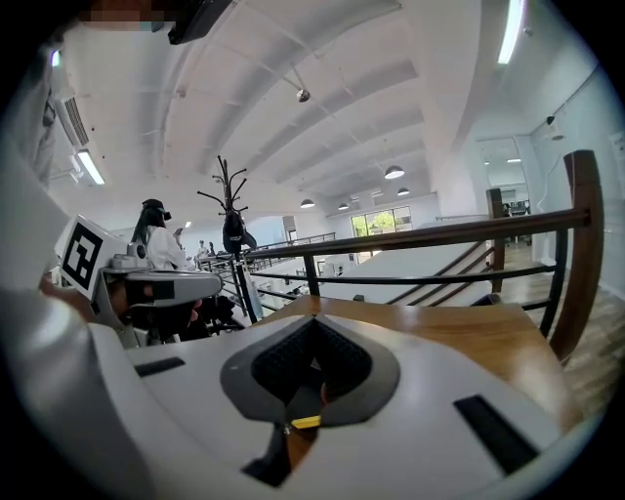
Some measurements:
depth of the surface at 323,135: 3.71 meters
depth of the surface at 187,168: 3.54 meters
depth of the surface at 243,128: 2.92 meters
